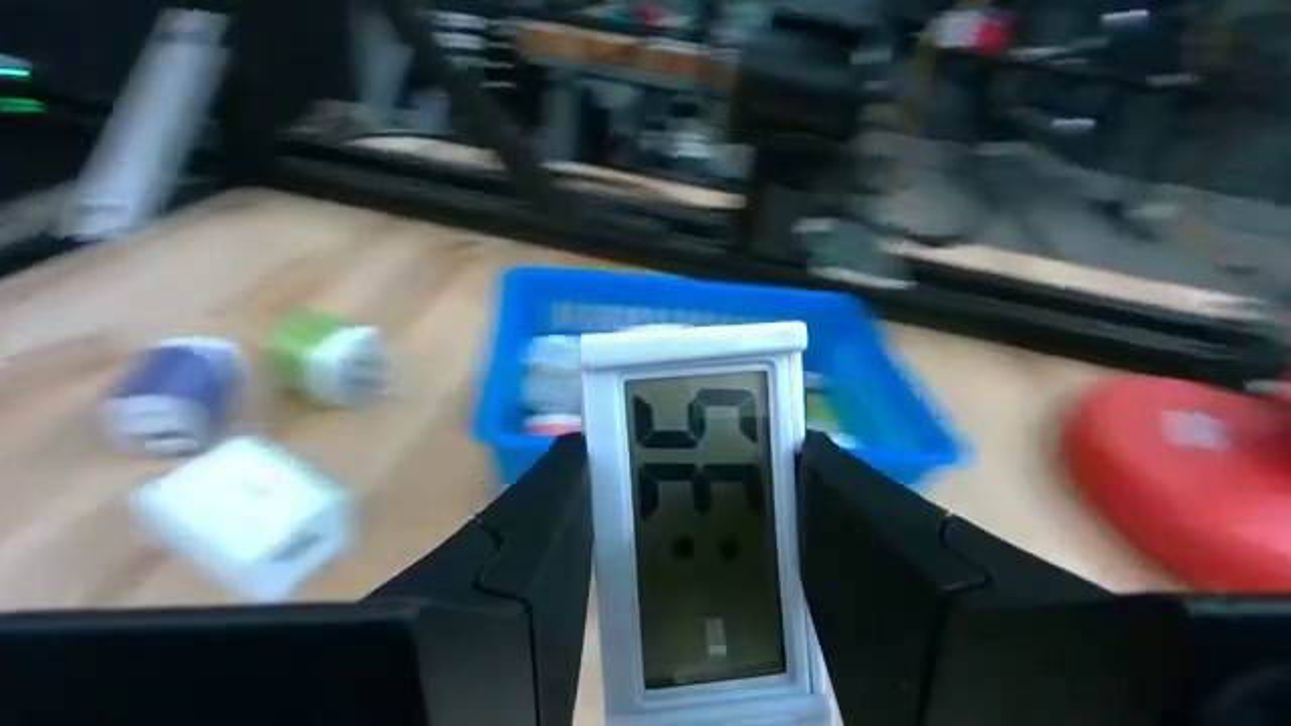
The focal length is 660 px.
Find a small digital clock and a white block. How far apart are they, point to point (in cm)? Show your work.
Small digital clock: pixel (692, 390), depth ≈ 9.5 cm
White block: pixel (245, 511), depth ≈ 19.2 cm
Gap across the image ≈ 13.0 cm
Depth gap = 19.2 − 9.5 = 9.7 cm
Distance = √(gap across the image² + depth gap²) = √(13.0² + 9.7²) = 16.2 cm
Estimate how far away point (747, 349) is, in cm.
9.5
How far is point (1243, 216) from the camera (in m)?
3.691
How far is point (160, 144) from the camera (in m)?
0.381
